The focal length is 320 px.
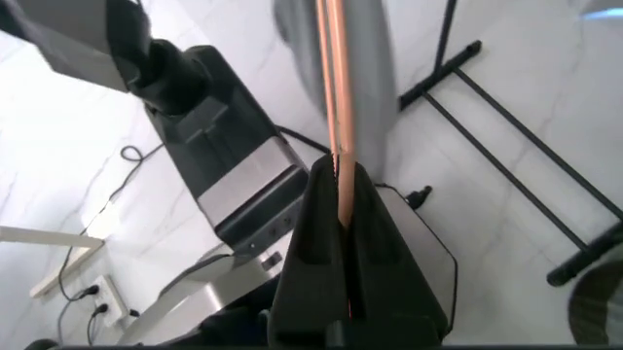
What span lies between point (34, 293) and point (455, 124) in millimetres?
1824

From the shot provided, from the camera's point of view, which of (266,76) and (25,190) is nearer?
(266,76)

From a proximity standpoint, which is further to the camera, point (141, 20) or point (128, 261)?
point (128, 261)

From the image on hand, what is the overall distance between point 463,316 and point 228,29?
1.464 meters

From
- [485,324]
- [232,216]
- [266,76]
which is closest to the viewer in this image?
[232,216]

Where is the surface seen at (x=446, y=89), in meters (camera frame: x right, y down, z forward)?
(0.500, -0.312, 1.146)

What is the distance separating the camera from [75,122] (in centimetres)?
155.8

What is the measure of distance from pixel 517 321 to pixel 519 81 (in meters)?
0.789

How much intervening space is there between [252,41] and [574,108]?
1239mm

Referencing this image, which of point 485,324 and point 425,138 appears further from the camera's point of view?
point 425,138

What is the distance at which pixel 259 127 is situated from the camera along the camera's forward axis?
43.5 centimetres

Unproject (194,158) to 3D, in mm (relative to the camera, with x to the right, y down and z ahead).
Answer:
(-166, -24, 457)

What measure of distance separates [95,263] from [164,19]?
46.22 inches

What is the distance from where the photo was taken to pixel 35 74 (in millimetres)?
1740

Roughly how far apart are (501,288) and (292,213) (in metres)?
0.853

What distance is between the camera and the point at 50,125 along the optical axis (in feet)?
5.288

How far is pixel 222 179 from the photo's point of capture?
434mm

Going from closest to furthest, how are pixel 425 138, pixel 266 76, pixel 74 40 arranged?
pixel 74 40, pixel 425 138, pixel 266 76

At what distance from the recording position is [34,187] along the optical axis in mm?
1540

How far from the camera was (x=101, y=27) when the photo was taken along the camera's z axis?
307 millimetres

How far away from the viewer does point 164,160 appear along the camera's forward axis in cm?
136.9

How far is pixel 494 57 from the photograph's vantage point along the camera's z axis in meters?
1.135

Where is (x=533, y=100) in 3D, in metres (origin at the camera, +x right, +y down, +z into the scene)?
(0.766, -0.255, 1.063)
